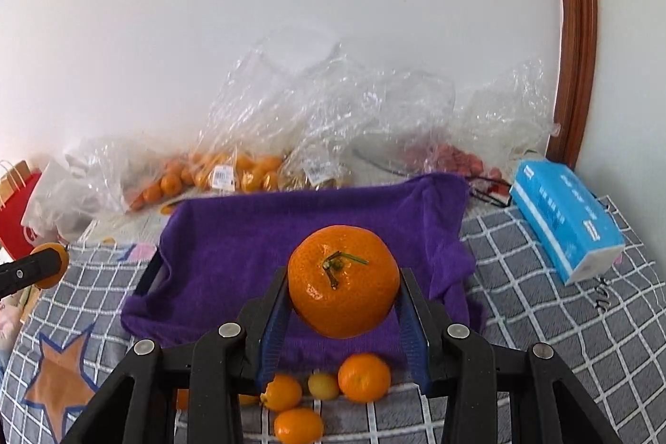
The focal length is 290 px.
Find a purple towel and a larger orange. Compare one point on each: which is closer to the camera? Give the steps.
Purple towel: pixel (223, 247), depth ≈ 33.9 cm
Larger orange: pixel (342, 270), depth ≈ 9.6 cm
Comparison: 9.6 < 33.9
Closer: larger orange
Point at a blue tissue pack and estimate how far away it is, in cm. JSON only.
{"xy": [579, 236], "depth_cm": 21.6}
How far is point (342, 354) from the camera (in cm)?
20.1
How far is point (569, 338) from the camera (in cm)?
18.4
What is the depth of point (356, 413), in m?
0.180
